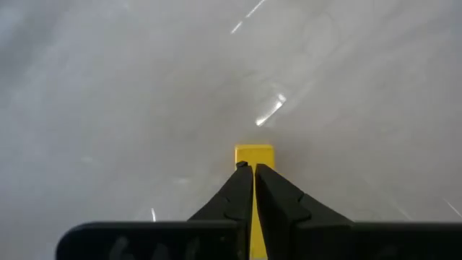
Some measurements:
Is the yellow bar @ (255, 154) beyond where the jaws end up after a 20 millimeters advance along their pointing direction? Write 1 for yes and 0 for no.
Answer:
1
